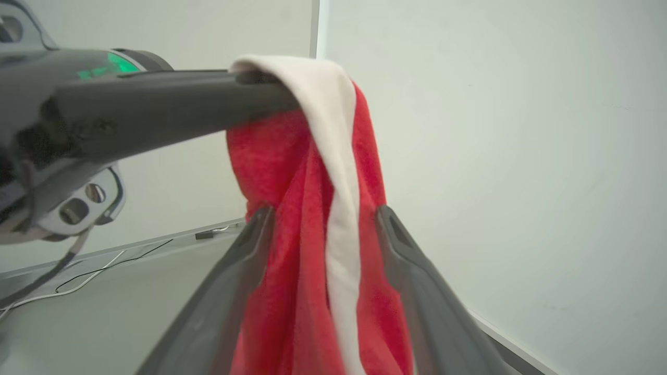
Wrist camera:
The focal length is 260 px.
Estimate the camera's range to the red clothing @ x=292, y=208. (in centimetres) Roughly is fine. Answer in a sentence.
The red clothing @ x=292, y=208 is at a depth of 11 centimetres.
What's the distance from my viewpoint to pixel x=76, y=133? (in centimetres) Roughly is fine. Answer in a sentence.
Pixel x=76, y=133 lies at roughly 7 centimetres from the camera.
Of pixel x=173, y=174 and pixel x=226, y=199, which has the smaller depth? Answer in a sentence.
Measured from the camera, the closer of pixel x=173, y=174 and pixel x=226, y=199 is pixel x=173, y=174.
If you stretched a string from the red clothing @ x=292, y=208 straight to pixel x=76, y=133, how long would it be? (in centimetres) Roughly is fine. Answer in a sentence.
Taking depth into account, the red clothing @ x=292, y=208 and pixel x=76, y=133 are 7 centimetres apart.
